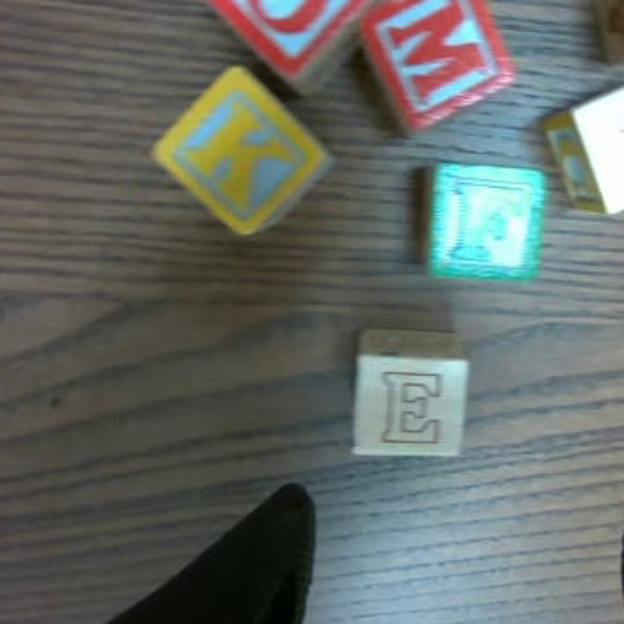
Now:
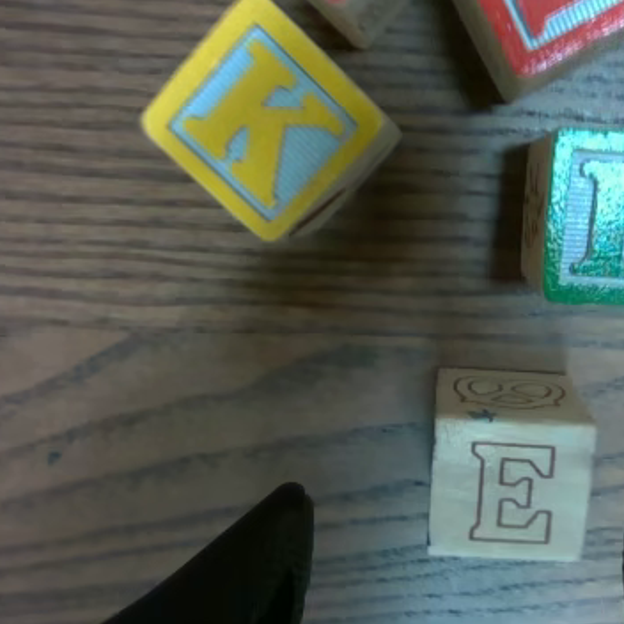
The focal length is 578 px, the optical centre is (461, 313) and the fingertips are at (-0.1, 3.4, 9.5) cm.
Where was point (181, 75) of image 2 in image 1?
[184, 120]
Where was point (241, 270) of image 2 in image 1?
[211, 255]
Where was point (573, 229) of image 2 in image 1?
[451, 228]
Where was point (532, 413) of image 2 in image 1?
[425, 353]
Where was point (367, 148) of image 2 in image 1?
[313, 171]
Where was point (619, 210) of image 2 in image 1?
[480, 216]
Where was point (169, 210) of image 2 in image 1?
[155, 209]
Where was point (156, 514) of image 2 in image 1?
[139, 446]
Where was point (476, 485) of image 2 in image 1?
[386, 403]
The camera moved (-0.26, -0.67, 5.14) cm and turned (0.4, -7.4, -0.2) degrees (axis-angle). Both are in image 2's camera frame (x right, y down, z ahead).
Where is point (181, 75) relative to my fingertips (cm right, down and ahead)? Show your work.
Same point in image 1: (184, 120)
Lens distortion: small
Corrected for the turn = (184, 120) rotated by (-0.4, 7.4, 0.2) degrees = (272, 133)
Parallax in x = 272 − 181 = 91 px
Pixels from centre = 272 − 461 = -189 px
Depth = (focal length × move right − pixels from centre × move ahead) / parallax = (578 × (-0.26) − (-189) × 5.14) / 91 = (-150.28 − (-971.46)) / 91 = 821.18 / 91 = 9.0 cm
Right of the camera = (x − centre x) × depth / focal length = (181 − 461) × 9.0 / 578 = -4.4 cm
Down from the camera = (y − centre y) × depth / focal length = (75 − 313) × 9.0 / 578 = -3.7 cm
Offset = (right, down, depth) − fingertips = (-4.4, -3.7, 9.0) − (-0.1, 3.4, 9.5) = (-4.3, -7.1, -0.5) cm
Would closing now pinch that exact spot? no
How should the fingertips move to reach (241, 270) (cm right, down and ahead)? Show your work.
Same point in image 1: (211, 255)
Lens distortion: small
Corrected for the turn = (211, 255) rotated by (-0.4, 7.4, 0.2) degrees = (296, 261)
Parallax in x = 296 − 241 = 55 px
Pixels from centre = 296 − 461 = -165 px
Depth = (focal length × move right − pixels from centre × move ahead) / parallax = (578 × (-0.26) − (-165) × 5.14) / 55 = (-150.28 − (-848.1)) / 55 = 697.82 / 55 = 12.7 cm
Right of the camera = (x − centre x) × depth / focal length = (241 − 461) × 12.7 / 578 = -4.8 cm
Down from the camera = (y − centre y) × depth / focal length = (270 − 313) × 12.7 / 578 = -0.9 cm
Offset = (right, down, depth) − fingertips = (-4.8, -0.9, 12.7) − (-0.1, 3.4, 9.5) = (-4.7, -4.3, 3.2) cm
Would closing now pinch that exact spot? no
